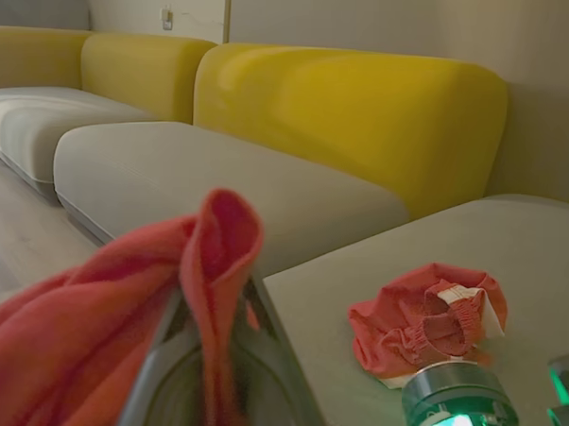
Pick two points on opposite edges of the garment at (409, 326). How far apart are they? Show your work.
Real size ≈ 17.0 cm
Opposite edges: (353, 342), (504, 300)
Size in the image = √((504 - 353)² + (342 - 300)²) = 157 px
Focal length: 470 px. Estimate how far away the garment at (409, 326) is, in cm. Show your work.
Depth = focal length · real size / size in the image = 470 · 17.0 / 157 = 50.9 cm
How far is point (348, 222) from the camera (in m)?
1.038
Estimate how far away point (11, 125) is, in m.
2.026
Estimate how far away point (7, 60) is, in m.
2.655
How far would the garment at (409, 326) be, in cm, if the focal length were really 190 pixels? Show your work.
Depth = focal length · real size / size in the image = 190 · 17.0 / 157 = 20.6 cm
